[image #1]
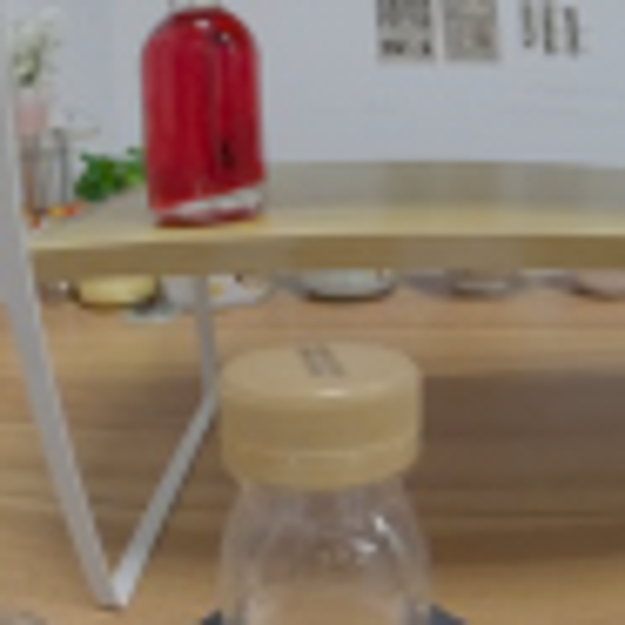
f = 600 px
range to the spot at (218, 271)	16.4 cm
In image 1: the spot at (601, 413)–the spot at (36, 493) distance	35.9 cm
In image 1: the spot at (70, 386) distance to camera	43.0 cm
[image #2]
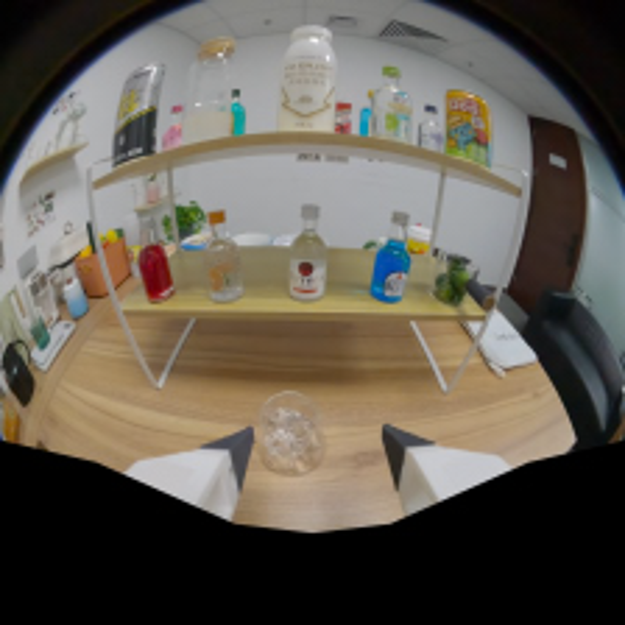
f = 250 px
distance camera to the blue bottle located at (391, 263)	24.1 cm
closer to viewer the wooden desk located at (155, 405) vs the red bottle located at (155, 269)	the red bottle
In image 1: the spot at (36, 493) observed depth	30.0 cm
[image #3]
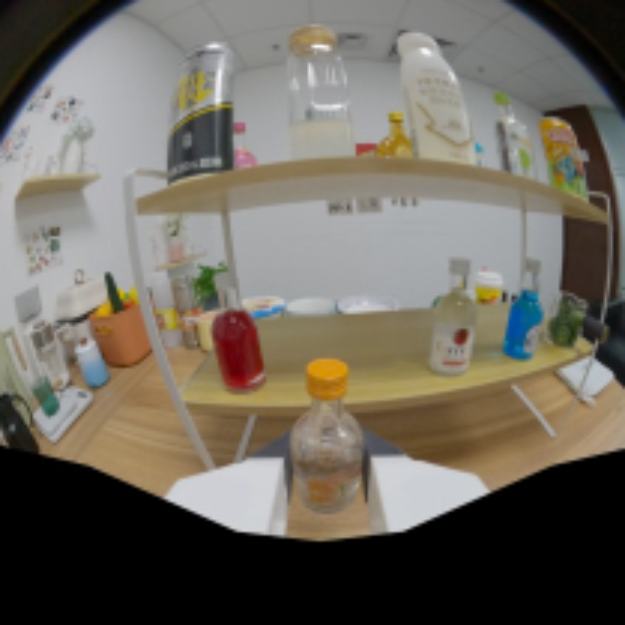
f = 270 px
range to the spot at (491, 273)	59.7 cm
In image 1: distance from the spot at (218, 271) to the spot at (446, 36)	190.6 cm
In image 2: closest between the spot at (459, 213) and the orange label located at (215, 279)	the orange label located at (215, 279)
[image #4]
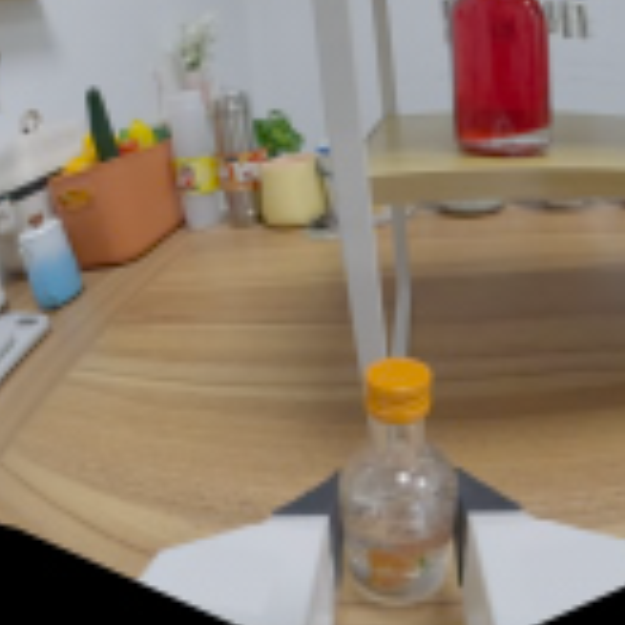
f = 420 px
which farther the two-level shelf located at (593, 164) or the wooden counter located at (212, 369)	the wooden counter
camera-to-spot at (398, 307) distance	34.7 cm
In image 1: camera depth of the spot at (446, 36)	177.1 cm
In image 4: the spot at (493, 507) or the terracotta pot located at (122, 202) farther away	the terracotta pot located at (122, 202)
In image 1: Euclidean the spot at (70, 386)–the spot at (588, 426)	37.7 cm
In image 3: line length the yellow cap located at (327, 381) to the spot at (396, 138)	27.6 cm
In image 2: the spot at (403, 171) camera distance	169.7 cm
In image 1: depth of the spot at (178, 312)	57.9 cm
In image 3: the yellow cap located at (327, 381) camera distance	8.8 cm
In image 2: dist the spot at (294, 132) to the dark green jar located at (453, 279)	23.2 cm
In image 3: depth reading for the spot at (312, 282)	206.1 cm
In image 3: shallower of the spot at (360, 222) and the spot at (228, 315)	the spot at (228, 315)
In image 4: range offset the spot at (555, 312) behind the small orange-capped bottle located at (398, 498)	20.4 cm
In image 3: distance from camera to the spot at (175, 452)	31.4 cm
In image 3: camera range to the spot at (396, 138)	23.3 cm
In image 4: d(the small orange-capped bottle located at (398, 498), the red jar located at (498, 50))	14.2 cm
